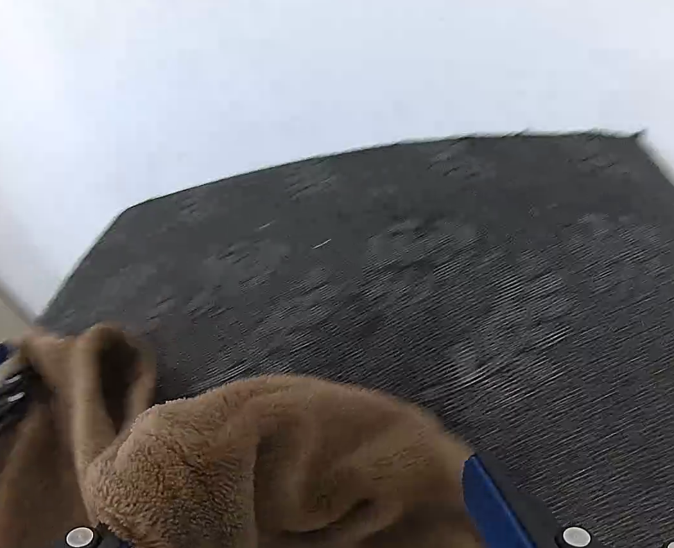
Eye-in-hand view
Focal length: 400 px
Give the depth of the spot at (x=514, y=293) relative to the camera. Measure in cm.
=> 25.1
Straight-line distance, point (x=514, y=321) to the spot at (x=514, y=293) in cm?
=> 2.5
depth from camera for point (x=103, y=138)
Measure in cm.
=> 56.1
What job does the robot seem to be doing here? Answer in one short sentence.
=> It seems to be handling a soft brown cloth, perhaps to move, spread or fold it.
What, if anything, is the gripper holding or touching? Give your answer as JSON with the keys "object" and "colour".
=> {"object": "fluffy cloth", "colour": "brown"}
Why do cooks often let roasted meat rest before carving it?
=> So it keeps more of its juices
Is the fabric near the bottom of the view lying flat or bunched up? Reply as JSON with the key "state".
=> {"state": "bunched up"}
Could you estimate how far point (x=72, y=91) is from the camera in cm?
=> 49.7
